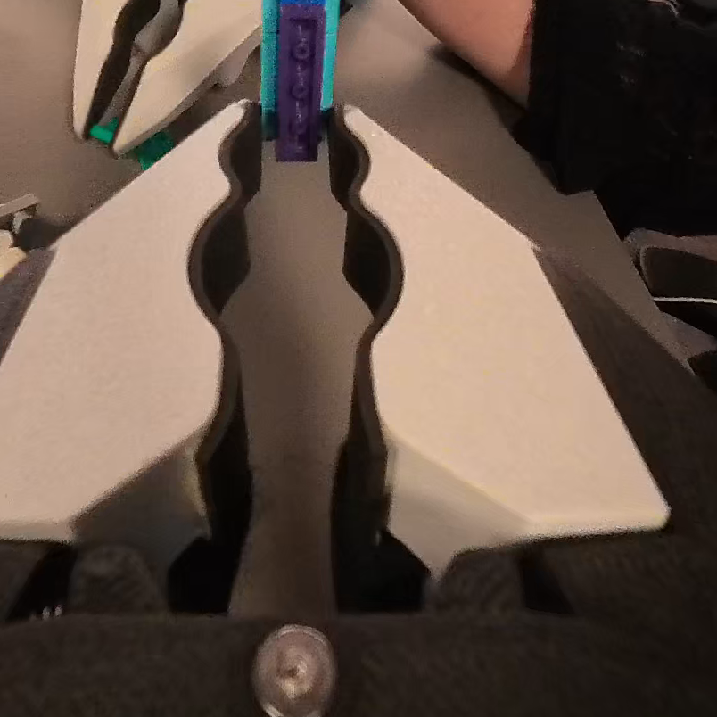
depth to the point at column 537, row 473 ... 2.9 in
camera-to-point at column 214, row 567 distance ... 6.8 in
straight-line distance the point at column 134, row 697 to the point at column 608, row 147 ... 13.4 in
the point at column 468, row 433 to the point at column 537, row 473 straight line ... 0.3 in
